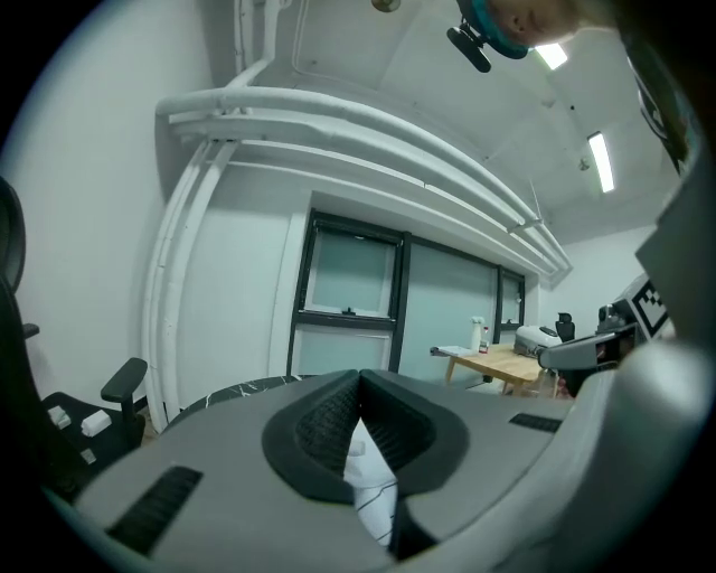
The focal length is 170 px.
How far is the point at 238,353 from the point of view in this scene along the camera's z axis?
85.6 centimetres

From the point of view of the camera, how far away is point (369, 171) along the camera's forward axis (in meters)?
1.105

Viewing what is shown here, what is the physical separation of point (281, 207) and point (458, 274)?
6.252 ft

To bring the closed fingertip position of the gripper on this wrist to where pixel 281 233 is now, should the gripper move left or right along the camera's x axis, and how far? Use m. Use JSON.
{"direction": "left", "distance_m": 0.484}

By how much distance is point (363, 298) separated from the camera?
4.835 ft

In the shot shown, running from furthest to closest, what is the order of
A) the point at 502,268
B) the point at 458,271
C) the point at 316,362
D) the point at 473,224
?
the point at 502,268
the point at 458,271
the point at 473,224
the point at 316,362

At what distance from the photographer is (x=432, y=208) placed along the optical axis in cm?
135.8

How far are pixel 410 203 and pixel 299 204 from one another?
2.902 ft

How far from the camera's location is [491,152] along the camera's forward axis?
5.435ft

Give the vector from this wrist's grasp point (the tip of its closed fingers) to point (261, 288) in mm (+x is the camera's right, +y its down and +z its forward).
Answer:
(-579, -28, 820)

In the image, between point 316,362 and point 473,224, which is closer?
point 316,362

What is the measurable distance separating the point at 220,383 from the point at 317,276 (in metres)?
1.036

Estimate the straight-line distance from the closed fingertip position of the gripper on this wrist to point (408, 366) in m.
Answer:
1.679

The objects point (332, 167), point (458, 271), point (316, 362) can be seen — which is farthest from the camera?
point (458, 271)

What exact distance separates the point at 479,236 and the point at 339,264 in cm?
150.1

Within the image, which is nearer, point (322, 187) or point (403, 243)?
point (322, 187)

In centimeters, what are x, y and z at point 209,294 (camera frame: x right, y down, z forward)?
(-88.9, 6.7, 83.0)

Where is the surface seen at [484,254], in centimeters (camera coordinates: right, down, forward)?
(156.1, -35.7, 174.9)

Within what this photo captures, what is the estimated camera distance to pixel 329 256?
4.622ft

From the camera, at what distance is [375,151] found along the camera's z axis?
0.873m

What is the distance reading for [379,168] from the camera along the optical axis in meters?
1.076

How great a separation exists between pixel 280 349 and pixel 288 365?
14.49 inches

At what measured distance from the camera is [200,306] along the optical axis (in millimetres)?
805

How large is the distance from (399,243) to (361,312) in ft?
2.417

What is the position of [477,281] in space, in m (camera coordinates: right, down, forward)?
(1.550, -0.031, 1.903)

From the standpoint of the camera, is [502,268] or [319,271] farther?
[502,268]

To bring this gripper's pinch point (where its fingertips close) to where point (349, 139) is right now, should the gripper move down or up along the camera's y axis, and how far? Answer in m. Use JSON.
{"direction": "up", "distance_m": 0.904}
